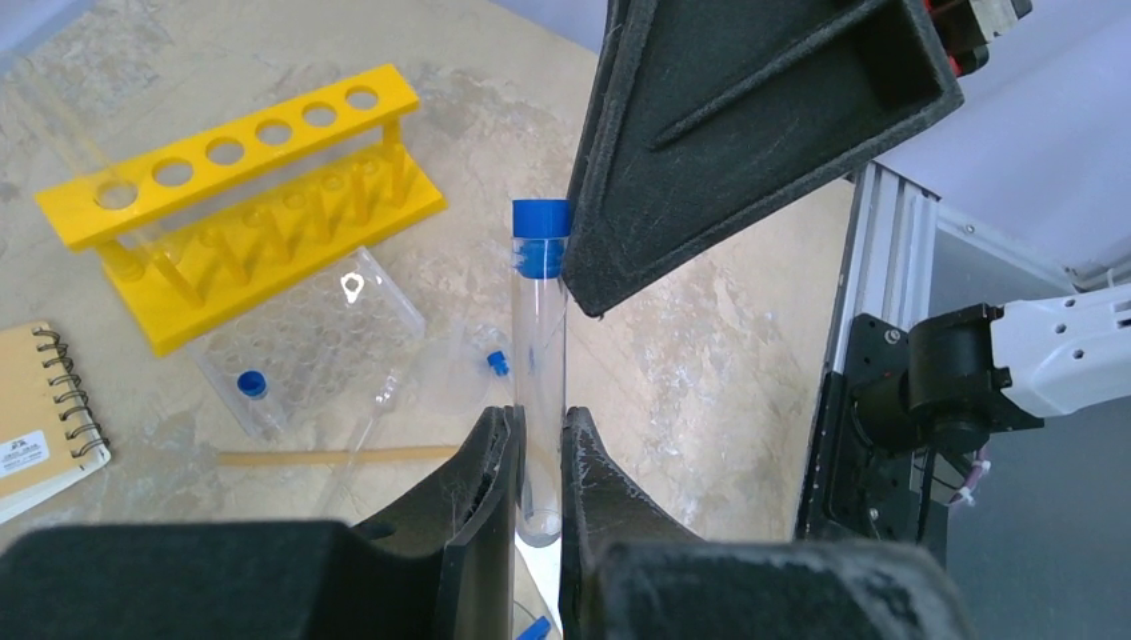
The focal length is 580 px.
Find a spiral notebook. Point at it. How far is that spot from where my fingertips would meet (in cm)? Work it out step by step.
Where the fingertips would meet: pixel (543, 422), depth: about 14.8 cm
Spiral notebook: pixel (52, 443), depth: about 33.8 cm
Ahead = object depth - fingertip depth = 33.8 - 14.8 = 19.0 cm
Right of the fingertips: about -30.4 cm
Down from the fingertips: about 4.5 cm
Distance = sqrt(ahead^2 + right^2 + down^2) = sqrt(19.0^2 + (-30.4)^2 + 4.5^2) = 36.1 cm
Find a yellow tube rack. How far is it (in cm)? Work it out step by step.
Pixel: (319, 210)
Edge pixels: (219, 127), (279, 291)
Size in pixels = sqrt((279 - 219)^2 + (291 - 127)^2) = 175 px
True size: about 11.4 cm
Distance from the camera = focal length * true size / size in pixels = 580 * 11.4 / 175 = 37.8 cm
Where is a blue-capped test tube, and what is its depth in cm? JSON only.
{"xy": [539, 296], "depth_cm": 12.2}
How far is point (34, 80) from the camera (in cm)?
43.9
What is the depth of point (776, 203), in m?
0.112
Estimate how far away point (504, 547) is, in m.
0.099
